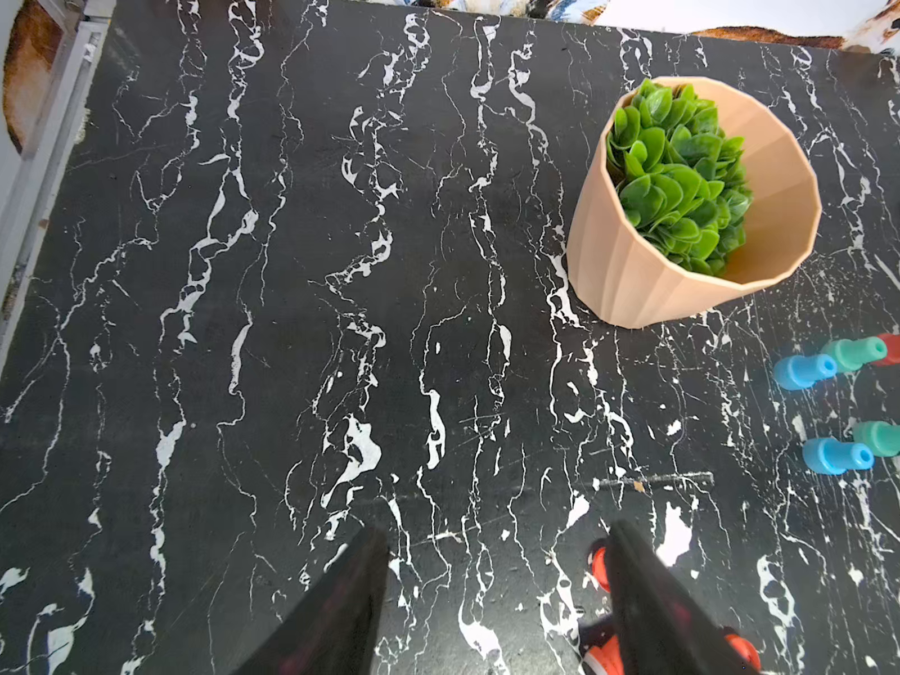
| fingertips → the beige pot located at [630, 284] | 0.173 meters. |
